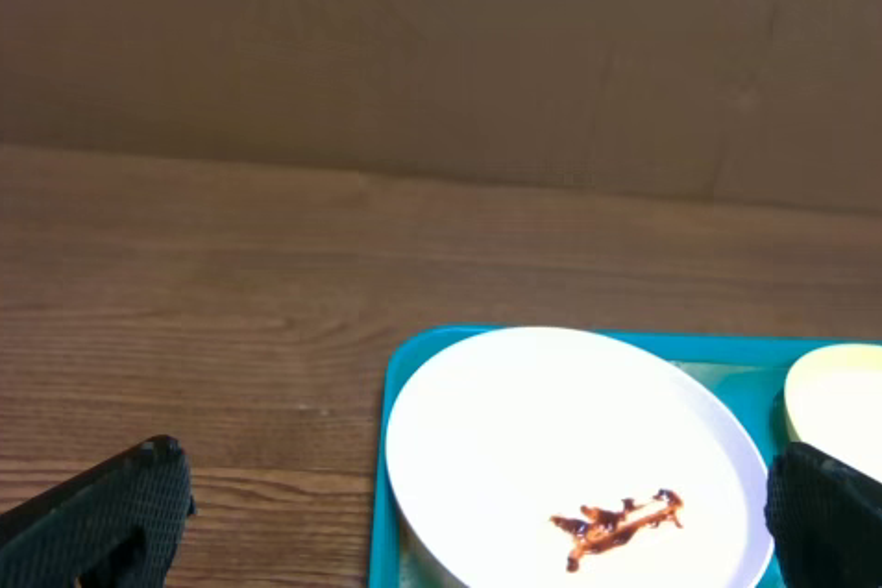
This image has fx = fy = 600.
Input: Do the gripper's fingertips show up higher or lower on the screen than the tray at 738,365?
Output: In the shot, the gripper's fingertips appear lower than the tray at 738,365.
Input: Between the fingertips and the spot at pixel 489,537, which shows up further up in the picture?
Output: In the picture, the fingertips appear further up.
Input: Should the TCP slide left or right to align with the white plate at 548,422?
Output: Hmm, right.
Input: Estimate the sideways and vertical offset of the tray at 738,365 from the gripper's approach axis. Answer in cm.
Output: You'd move 17.1 cm right and 16.5 cm down.
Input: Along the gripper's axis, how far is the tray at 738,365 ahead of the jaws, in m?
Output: 0.252 m more.
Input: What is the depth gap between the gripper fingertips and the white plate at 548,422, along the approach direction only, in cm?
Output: The white plate at 548,422: 18.5 cm.
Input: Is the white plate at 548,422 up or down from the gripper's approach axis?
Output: Move down.
